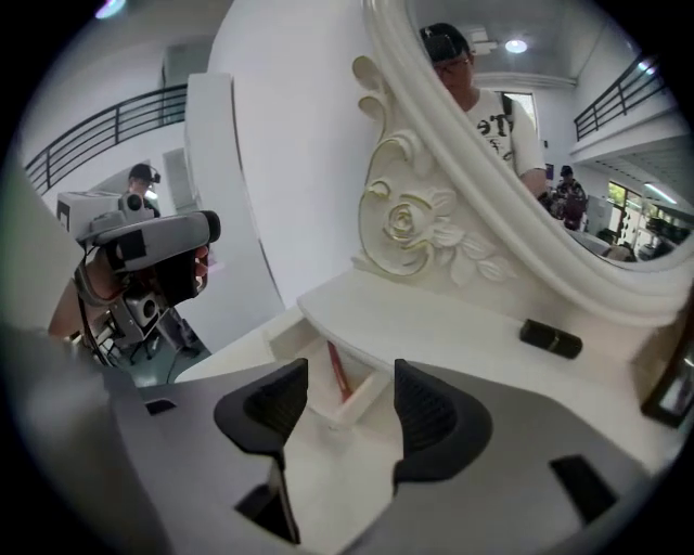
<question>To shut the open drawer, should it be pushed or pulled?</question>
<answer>Pushed</answer>
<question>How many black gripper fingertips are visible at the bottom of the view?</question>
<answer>Two</answer>
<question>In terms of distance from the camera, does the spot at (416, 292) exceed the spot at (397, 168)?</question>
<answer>Yes</answer>
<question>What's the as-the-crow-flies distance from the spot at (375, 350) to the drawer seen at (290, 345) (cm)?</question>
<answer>My estimate is 14.3 cm.</answer>
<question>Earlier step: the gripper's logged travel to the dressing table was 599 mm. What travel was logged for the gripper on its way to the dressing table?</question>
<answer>599 mm</answer>
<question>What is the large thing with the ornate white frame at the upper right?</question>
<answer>A mirror</answer>
